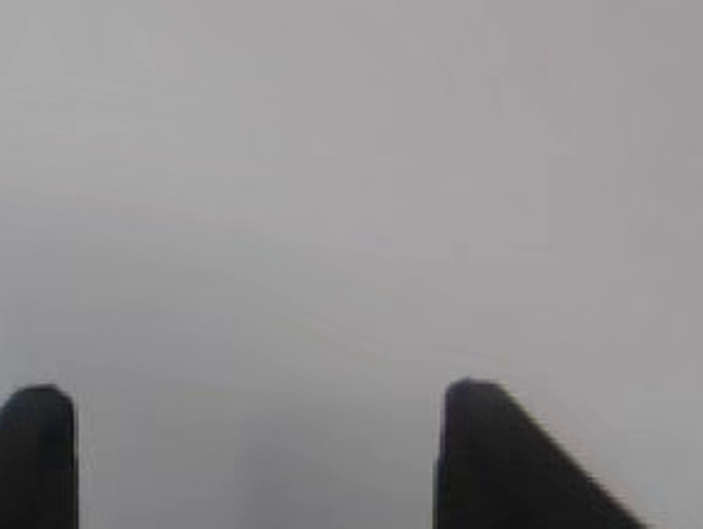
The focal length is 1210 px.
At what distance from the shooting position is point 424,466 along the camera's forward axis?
31.5 centimetres

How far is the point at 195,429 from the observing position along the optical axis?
0.995 ft

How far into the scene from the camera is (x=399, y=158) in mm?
309

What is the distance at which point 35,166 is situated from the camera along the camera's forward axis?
29.2 cm

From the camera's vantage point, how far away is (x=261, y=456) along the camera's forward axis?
0.307m

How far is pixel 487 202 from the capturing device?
12.37 inches

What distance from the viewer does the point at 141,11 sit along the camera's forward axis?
29.4 centimetres

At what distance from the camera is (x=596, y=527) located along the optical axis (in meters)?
0.094

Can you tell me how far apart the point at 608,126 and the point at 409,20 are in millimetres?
59

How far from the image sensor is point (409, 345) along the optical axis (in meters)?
0.312

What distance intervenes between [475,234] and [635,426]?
0.210 feet

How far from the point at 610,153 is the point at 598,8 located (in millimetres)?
38

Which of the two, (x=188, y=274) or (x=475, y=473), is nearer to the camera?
(x=475, y=473)

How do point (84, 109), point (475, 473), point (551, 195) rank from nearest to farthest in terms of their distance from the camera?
point (475, 473), point (84, 109), point (551, 195)

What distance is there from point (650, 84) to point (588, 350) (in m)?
0.070

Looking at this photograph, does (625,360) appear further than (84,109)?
Yes

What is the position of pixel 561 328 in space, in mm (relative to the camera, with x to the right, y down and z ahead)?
(53, 16, 320)

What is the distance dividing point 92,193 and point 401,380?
9.1cm

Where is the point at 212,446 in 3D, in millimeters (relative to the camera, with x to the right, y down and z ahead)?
(-35, 45, 304)

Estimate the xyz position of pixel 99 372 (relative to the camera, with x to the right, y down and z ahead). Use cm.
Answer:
(-6.2, 2.7, 29.8)

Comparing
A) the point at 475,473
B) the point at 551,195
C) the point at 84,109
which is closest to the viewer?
the point at 475,473

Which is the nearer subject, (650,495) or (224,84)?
(224,84)
